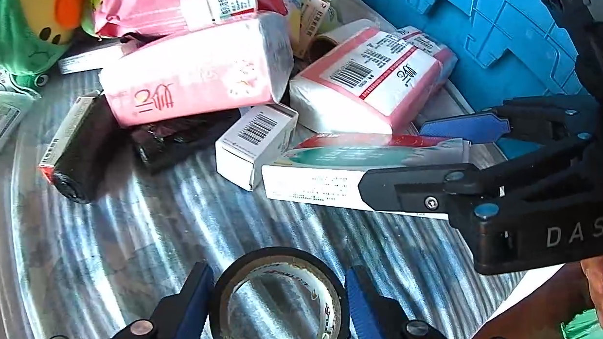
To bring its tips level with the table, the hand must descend 4.4 centimeters.
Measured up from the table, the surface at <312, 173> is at 5.6 centimeters.
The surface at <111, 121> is 2.6 centimeters above the table.
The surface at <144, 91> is 5.4 centimeters above the table.
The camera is 17.1 centimeters above the table.
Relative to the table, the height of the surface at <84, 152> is 2.7 centimeters.
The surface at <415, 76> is 7.0 centimeters above the table.
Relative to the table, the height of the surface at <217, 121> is 2.4 centimeters.
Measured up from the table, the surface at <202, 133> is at 2.4 centimeters.
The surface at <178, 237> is 0.0 centimeters above the table.
